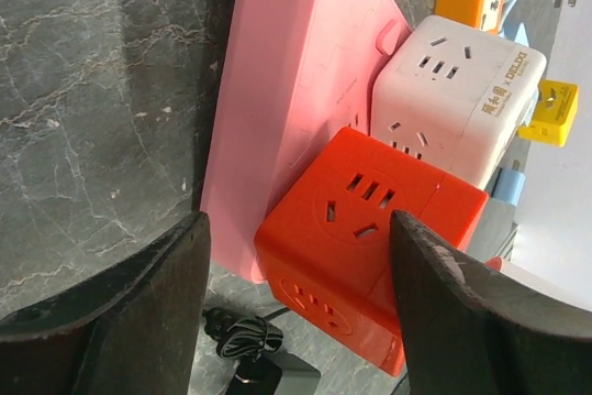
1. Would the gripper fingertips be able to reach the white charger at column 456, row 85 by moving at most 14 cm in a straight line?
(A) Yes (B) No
A
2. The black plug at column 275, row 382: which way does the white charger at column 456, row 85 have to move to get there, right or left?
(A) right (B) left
B
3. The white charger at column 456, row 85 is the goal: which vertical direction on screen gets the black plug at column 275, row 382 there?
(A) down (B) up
B
